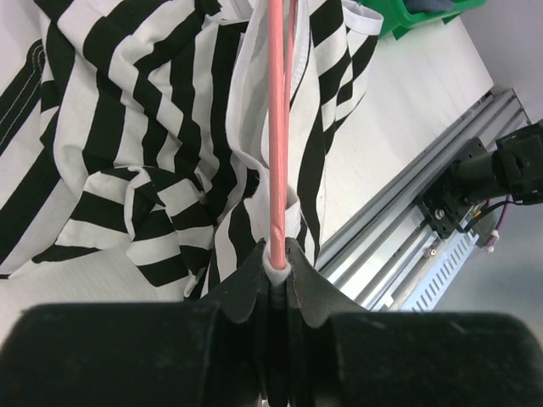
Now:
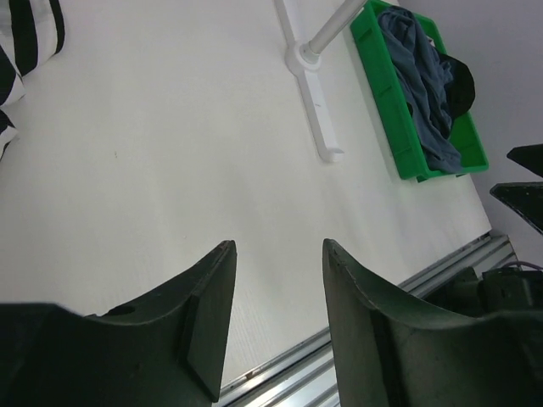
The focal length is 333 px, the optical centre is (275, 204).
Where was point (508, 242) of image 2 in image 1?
[514, 97]
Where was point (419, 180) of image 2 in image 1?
[397, 35]
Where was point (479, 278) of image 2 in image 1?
[489, 149]
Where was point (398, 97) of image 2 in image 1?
out of view
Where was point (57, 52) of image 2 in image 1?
out of view
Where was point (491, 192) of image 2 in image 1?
moved
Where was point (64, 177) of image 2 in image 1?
out of view
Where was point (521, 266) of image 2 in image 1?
[531, 123]
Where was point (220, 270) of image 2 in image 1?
on the gripper
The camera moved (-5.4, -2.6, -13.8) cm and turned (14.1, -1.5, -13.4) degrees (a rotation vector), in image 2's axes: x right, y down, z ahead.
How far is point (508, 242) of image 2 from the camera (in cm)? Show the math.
In image 1: (514, 97)
Lens distortion: small
Without the rotation = (514, 97) rotated by (-14.1, 1.5, 13.4) degrees = (530, 238)
Shift in x = 530 - 508 = 22 px
Pixels from centre = 530 - 275 = 255 px
Depth = (focal length * move right - pixels from centre * move ahead) / shift = (333 * (-5.4) - 255 * (-13.8)) / 22 = (-1798.2 - (-3519)) / 22 = 1720.8 / 22 = 78.2 cm
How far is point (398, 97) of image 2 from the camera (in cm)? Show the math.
In image 1: out of view, so can't triangulate
Depth by eye ≈ 59.5 cm
